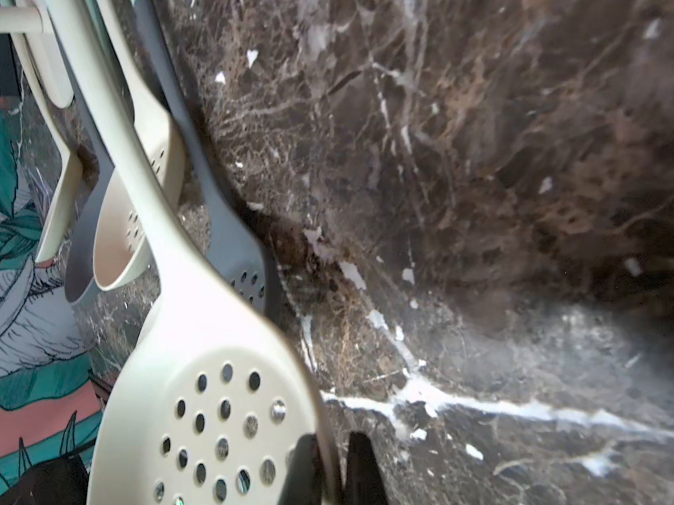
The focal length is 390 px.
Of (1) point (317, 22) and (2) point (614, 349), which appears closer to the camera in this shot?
(2) point (614, 349)

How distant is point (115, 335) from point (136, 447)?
1.317 ft

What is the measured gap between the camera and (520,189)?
11.1cm

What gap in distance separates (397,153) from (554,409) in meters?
0.090

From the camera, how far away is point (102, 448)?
0.139m

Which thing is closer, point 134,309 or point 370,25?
point 370,25

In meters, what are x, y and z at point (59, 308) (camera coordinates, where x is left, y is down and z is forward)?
(0.484, 0.089, 0.676)

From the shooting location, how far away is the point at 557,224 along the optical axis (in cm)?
10.7

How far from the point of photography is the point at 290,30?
14.8 cm

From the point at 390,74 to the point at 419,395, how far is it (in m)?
0.115

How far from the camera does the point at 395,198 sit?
0.461 ft

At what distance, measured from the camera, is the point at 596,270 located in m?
0.105

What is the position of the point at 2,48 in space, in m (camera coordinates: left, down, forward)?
(0.390, -0.222, 0.432)

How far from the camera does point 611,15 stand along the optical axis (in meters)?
0.086

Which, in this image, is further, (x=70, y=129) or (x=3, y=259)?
(x=3, y=259)

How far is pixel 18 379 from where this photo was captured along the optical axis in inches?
24.96

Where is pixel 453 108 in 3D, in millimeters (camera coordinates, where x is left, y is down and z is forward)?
(-35, -41, 116)

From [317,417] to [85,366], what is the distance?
77.0cm

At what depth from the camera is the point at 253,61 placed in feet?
0.552

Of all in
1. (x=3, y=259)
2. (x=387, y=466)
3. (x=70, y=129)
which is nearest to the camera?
(x=387, y=466)

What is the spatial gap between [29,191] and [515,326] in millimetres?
791

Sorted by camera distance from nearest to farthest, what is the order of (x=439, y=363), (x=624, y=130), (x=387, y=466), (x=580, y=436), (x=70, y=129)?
(x=624, y=130) → (x=580, y=436) → (x=439, y=363) → (x=387, y=466) → (x=70, y=129)

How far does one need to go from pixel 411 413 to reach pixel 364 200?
0.086 meters
